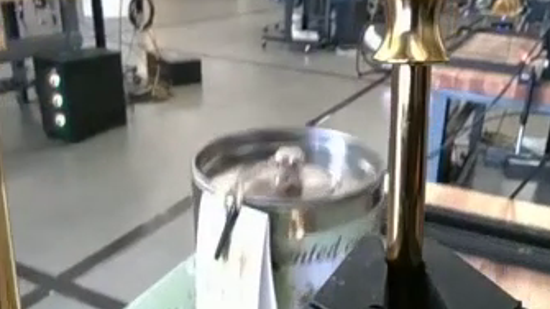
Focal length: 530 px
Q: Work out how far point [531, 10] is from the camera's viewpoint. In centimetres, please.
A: 183
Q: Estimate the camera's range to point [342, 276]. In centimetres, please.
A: 8
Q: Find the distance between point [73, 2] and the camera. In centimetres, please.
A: 351
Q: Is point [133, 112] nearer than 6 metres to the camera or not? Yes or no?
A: Yes
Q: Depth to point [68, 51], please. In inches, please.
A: 129
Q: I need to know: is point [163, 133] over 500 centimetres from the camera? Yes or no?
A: No
